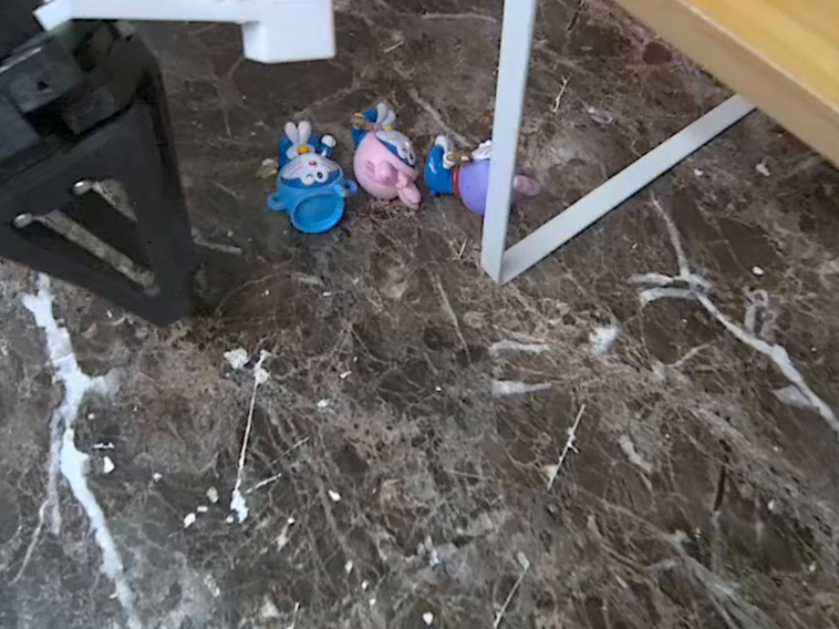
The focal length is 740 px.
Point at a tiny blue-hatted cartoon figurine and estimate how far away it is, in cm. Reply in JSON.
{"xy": [312, 191], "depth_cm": 31.3}
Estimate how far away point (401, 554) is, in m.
0.26
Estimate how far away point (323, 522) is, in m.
0.26
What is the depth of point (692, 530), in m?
0.26
